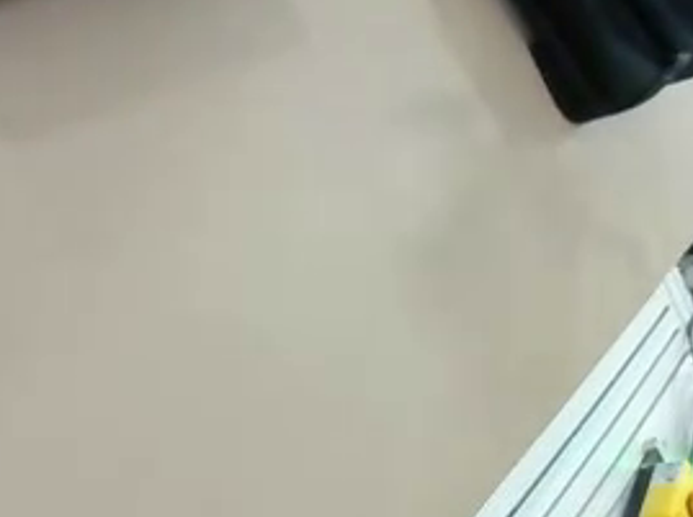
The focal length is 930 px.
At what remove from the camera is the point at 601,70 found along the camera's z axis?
68.8cm

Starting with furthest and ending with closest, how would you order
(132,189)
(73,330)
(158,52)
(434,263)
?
(434,263), (158,52), (132,189), (73,330)

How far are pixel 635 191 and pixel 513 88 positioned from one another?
16.5 cm

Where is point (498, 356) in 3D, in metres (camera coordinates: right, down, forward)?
(0.095, 0.059, 0.576)

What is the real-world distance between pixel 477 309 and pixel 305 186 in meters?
0.143

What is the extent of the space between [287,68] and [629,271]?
1.138 feet

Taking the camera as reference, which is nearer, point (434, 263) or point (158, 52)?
point (158, 52)

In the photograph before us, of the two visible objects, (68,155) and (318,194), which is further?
(318,194)

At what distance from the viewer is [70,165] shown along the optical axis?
40.9cm

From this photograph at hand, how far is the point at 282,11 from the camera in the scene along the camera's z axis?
0.536m

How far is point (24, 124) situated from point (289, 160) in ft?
0.501

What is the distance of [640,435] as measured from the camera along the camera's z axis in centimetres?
92.5

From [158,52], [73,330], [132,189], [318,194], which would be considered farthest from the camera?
[318,194]

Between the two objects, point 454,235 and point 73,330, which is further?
point 454,235

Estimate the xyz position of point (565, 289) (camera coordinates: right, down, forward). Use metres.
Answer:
(0.155, 0.019, 0.654)

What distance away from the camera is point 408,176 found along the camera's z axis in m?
0.569

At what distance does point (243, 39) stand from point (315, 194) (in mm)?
95

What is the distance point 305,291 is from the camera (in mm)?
482

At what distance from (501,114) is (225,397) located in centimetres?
33.2

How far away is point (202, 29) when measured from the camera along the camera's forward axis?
48.9 cm

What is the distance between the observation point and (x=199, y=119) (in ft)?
1.540

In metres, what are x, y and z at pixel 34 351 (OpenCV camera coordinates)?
(-0.128, 0.036, 0.371)

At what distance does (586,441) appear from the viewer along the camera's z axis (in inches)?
33.74
